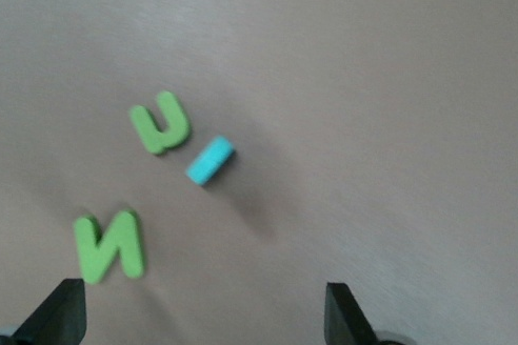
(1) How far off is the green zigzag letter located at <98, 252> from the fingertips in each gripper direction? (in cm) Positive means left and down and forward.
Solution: (5, -1, 3)
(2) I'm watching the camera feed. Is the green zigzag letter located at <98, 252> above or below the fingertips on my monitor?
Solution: above
